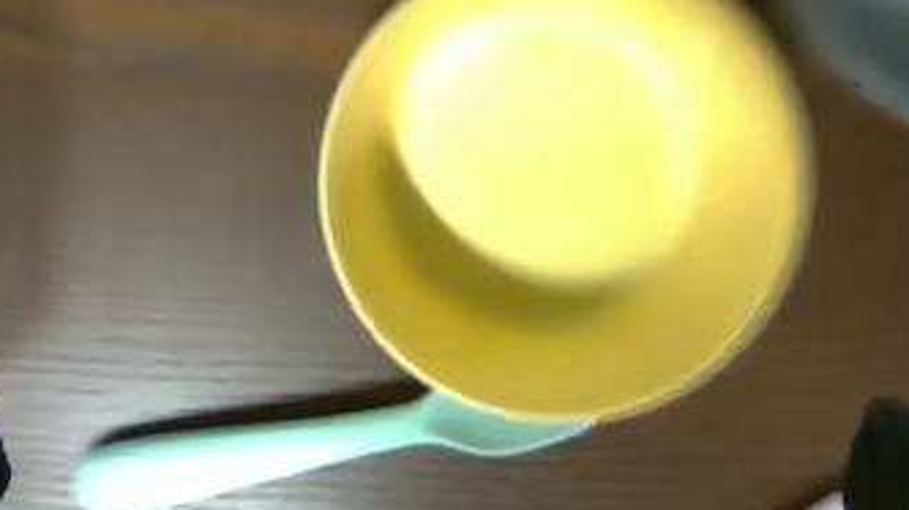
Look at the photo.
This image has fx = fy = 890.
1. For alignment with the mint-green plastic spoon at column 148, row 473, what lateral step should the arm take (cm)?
7.6 cm left.
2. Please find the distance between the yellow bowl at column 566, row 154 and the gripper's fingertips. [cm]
17.1 cm.
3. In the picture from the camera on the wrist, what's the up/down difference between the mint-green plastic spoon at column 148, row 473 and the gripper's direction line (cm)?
12.4 cm down.
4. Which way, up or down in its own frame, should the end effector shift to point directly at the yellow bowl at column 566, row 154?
Down.
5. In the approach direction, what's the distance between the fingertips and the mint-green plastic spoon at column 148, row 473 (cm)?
12.0 cm.
